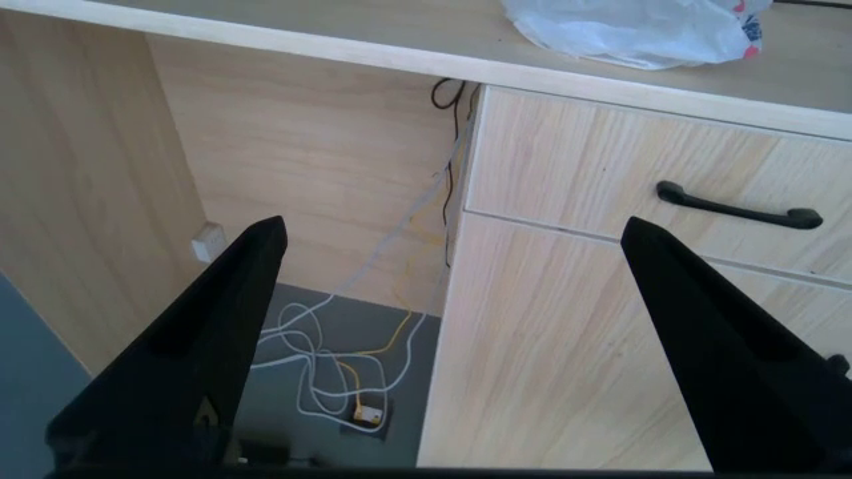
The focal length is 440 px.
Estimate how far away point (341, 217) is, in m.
1.139
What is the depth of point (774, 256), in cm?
40.0
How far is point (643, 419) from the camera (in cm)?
62.3
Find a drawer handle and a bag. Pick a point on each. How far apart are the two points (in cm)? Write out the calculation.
Drawer handle: pixel (803, 218), depth ≈ 36.2 cm
Bag: pixel (640, 33), depth ≈ 33.2 cm
Difference in the image plane ≈ 20.4 cm
Depth difference = 36.2 - 33.2 = 3.0 cm
Distance = √(difference in the image plane² + depth difference²) = √(20.4² + 3.0²) = 20.6 cm
